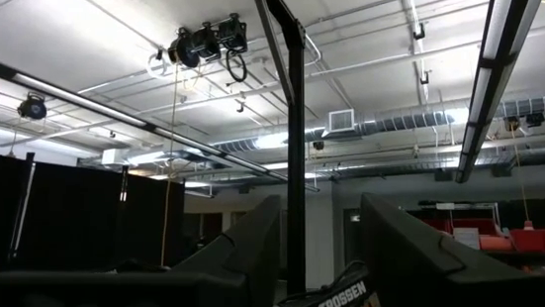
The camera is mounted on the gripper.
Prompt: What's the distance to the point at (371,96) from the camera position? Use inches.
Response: 154.1

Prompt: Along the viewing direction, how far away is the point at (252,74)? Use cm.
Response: 361.0

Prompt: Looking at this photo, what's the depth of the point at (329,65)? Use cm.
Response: 336.4

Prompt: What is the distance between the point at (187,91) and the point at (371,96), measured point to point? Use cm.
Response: 226.9

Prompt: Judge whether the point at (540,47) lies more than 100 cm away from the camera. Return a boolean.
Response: true

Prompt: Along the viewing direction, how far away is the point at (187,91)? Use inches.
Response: 155.4

